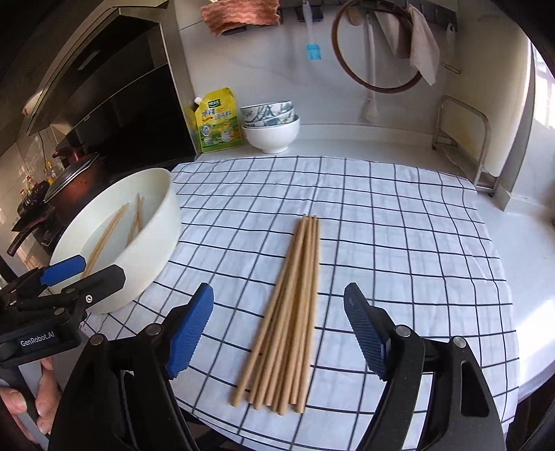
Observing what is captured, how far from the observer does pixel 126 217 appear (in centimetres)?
34.1

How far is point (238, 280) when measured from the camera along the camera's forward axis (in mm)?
241

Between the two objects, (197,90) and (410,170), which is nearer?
(410,170)

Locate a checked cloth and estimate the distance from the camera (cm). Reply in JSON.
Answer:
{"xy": [382, 226], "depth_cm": 26.9}

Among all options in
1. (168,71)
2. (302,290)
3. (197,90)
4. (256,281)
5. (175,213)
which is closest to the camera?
(302,290)

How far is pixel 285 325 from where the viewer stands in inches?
7.52

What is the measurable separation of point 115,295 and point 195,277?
11.0cm

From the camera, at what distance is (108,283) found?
106 mm

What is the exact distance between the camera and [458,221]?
0.820 feet

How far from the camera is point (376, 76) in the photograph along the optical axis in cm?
35.7

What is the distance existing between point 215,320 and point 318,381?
12.2 centimetres

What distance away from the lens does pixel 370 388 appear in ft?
0.454

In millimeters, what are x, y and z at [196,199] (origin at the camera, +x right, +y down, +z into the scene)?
(-155, -70, 380)

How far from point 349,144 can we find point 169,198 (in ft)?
1.389

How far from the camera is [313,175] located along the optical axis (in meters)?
0.373

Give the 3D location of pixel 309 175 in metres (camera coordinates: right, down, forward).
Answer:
(0.057, -0.110, 0.373)

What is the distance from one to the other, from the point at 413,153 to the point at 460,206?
21.1cm

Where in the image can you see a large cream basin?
[163,194]

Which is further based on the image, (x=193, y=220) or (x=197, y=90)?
(x=197, y=90)
